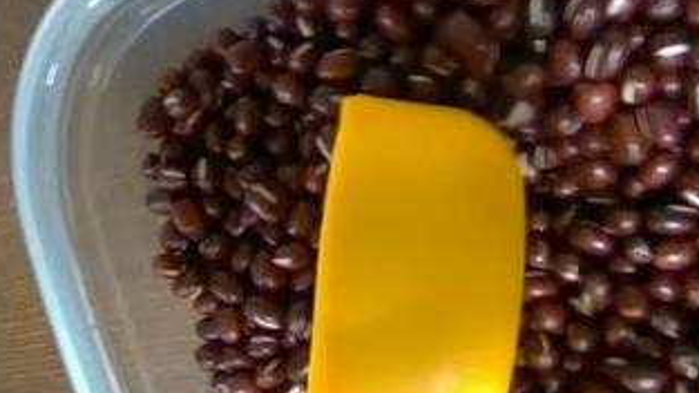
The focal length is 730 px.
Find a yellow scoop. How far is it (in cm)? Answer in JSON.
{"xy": [425, 206], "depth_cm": 10.3}
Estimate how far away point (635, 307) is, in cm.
11.9
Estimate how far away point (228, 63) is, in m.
0.130
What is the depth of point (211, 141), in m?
0.135
